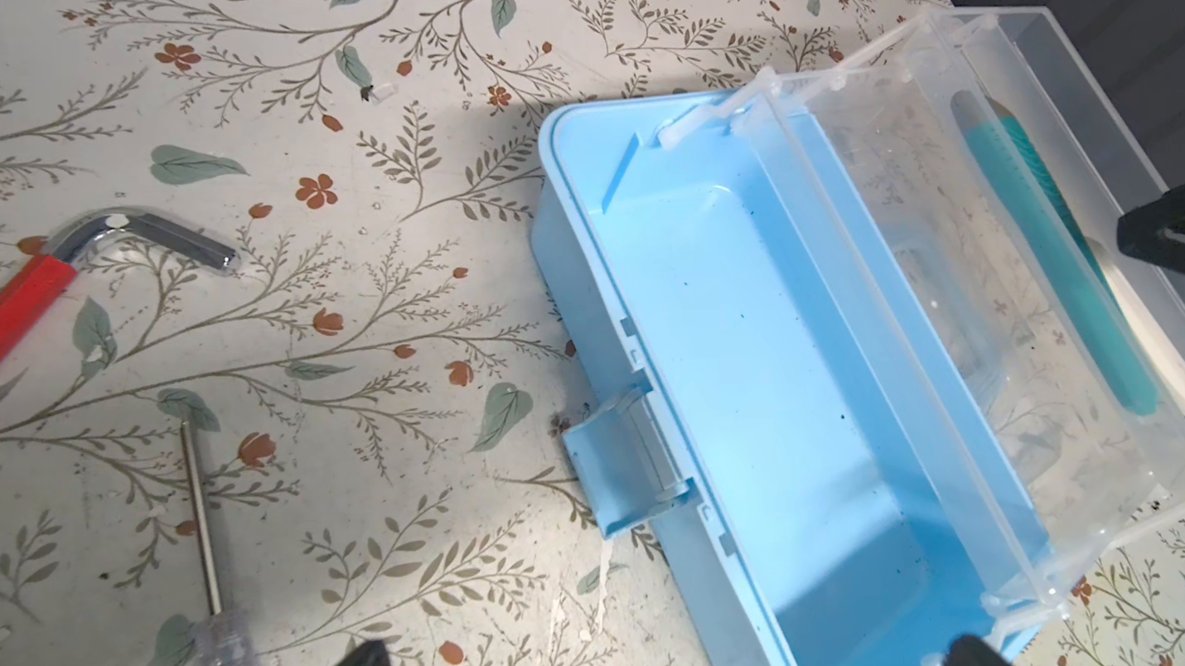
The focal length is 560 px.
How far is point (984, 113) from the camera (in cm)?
25.5
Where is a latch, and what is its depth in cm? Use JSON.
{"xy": [620, 465], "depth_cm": 22.9}
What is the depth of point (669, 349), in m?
0.293
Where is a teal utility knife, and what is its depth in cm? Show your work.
Position in the image: (1059, 258)
Opposite edges: (968, 93), (1156, 412)
Span in the image = √((1156 − 968)² + (412 − 93)²) = 370 px
Actual span ≈ 15.6 cm
Depth = focal length × actual span ÷ span in the image = 560 × 15.6 ÷ 370 = 23.6 cm
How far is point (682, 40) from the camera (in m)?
0.385
